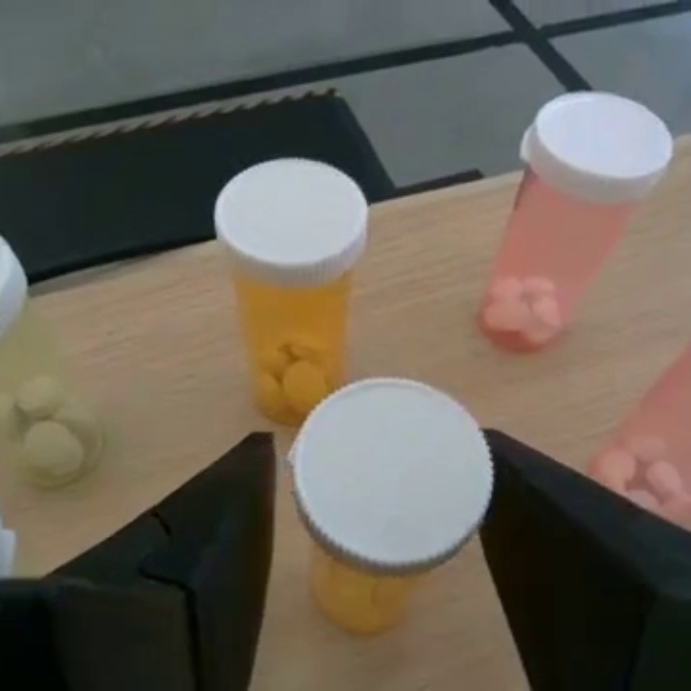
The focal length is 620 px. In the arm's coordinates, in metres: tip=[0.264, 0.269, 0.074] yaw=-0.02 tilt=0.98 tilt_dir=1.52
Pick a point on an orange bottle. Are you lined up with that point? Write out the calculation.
Orange bottle: pixel (388, 501)
Going straight down, the gripper lands at: (372, 459)
Gap right in the picture ≈ -0.002 m
Gap up in the picture ≈ -0.018 m
Picture right, in the arm's axes = (cos(yaw), sin(yaw)) = (cos(-0.02), sin(-0.02)) = (1.000, -0.020)
Picture up, in the arm's axes = (-sin(yaw), cos(yaw)) = (0.020, 1.000)
Move = gap right × picture right + gap up × picture up = -0.002 × (1.000, -0.020) + (-0.018) × (0.020, 1.000) = (-0.002, -0.018) m
Goal = tip + move = (0.264, 0.269) + (-0.002, -0.018) = (0.262, 0.251) m
Distance to move = √((-0.002)² + (-0.018)²) = 0.018 m
Lined up (within 0.02 m)? 0.018 < 0.02, so yes
